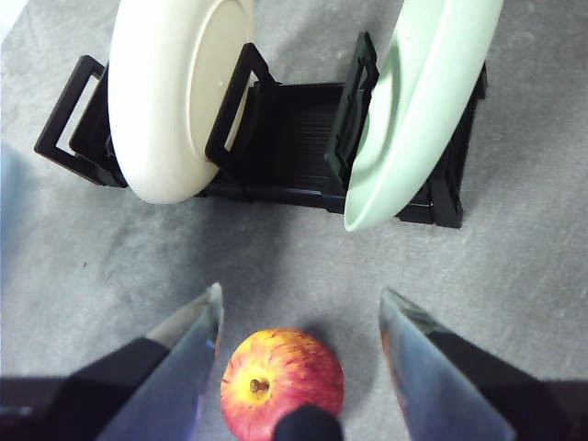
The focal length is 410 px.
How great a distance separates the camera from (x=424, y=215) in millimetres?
285

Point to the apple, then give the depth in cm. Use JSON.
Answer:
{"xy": [280, 378], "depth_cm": 23.3}

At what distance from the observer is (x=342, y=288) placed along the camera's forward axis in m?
0.306

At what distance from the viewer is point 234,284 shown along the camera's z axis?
1.138 feet

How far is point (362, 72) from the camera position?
295mm

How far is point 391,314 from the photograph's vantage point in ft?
0.379

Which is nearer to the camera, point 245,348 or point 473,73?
point 473,73

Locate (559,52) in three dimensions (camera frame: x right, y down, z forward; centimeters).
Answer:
(18.8, -12.1, 30.1)

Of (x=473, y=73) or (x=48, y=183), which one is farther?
(x=48, y=183)

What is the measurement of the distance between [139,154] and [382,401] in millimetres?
215

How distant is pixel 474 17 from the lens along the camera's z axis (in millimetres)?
147

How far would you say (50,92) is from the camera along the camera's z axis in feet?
1.998

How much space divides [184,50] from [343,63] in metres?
0.189

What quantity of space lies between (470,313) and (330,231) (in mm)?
118

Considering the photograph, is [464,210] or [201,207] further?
[201,207]

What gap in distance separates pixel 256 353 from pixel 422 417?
15.9 cm

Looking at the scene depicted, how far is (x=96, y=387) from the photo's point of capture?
64 millimetres

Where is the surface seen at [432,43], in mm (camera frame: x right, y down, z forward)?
(45, -61, 145)
